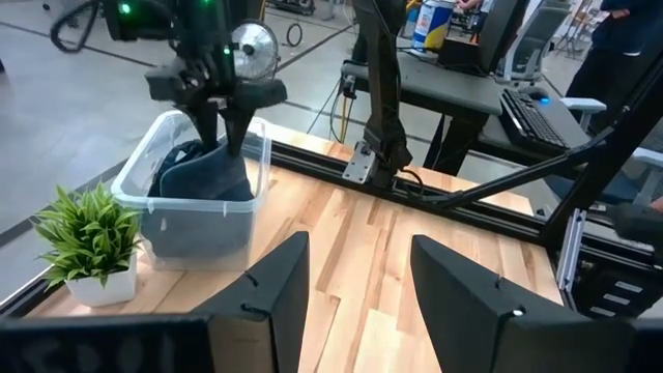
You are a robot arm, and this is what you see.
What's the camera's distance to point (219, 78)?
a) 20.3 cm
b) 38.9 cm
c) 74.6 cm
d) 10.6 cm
b
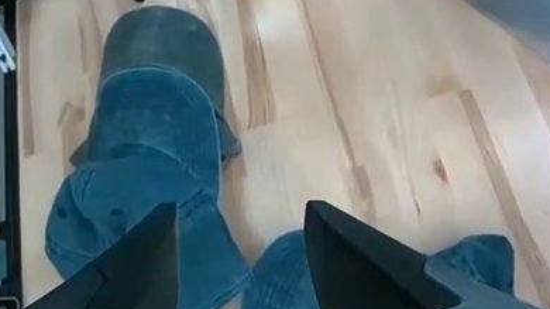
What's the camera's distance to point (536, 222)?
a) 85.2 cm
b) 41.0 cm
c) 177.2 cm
b
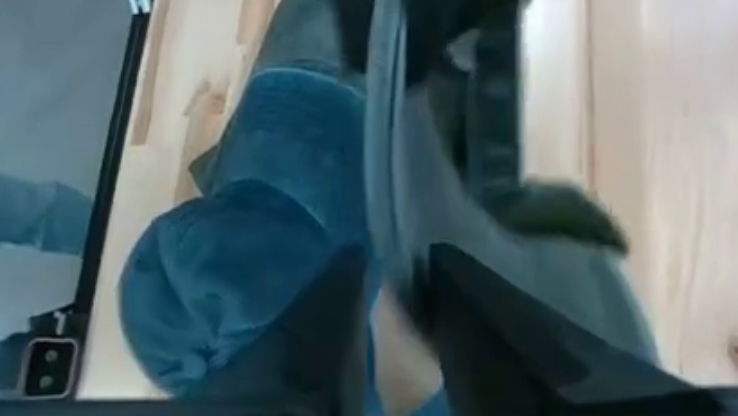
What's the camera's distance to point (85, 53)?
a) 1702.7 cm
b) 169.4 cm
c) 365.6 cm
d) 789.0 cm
b
